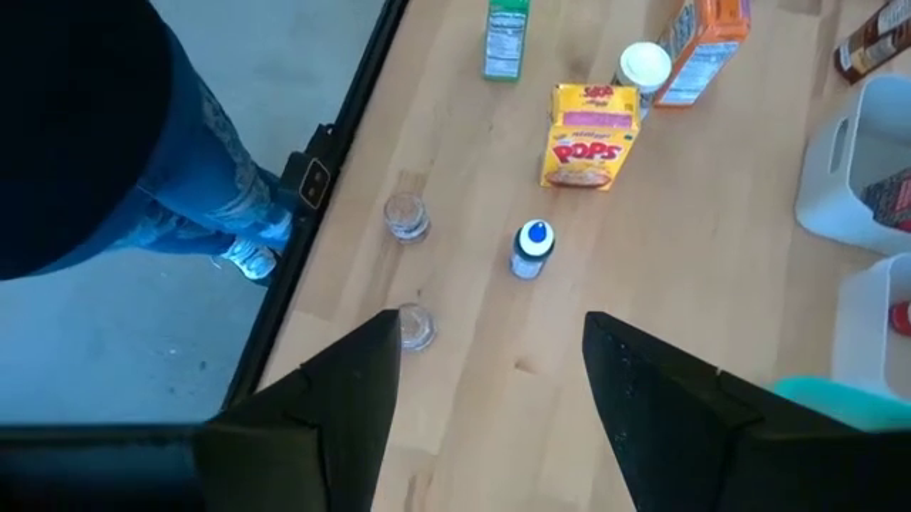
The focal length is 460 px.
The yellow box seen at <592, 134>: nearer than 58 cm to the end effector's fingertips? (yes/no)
Yes.
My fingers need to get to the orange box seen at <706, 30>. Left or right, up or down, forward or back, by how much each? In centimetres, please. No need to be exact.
Right: 21 cm, up: 10 cm, forward: 35 cm.
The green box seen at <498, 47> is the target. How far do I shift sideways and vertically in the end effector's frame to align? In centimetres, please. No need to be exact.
Right: 4 cm, up: 9 cm.
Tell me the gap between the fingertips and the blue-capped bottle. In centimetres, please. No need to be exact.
Roughly 28 cm.
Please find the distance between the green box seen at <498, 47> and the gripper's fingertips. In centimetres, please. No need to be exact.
Roughly 43 cm.
